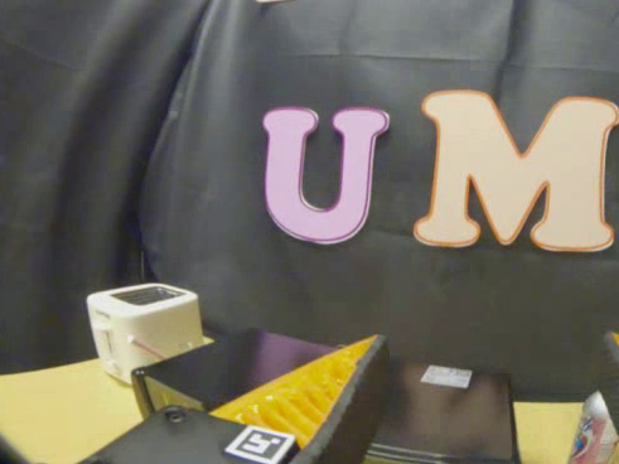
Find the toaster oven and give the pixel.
440,458
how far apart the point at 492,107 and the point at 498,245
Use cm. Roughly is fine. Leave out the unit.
27
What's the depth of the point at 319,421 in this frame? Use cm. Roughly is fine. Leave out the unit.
10
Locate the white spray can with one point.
no white spray can visible
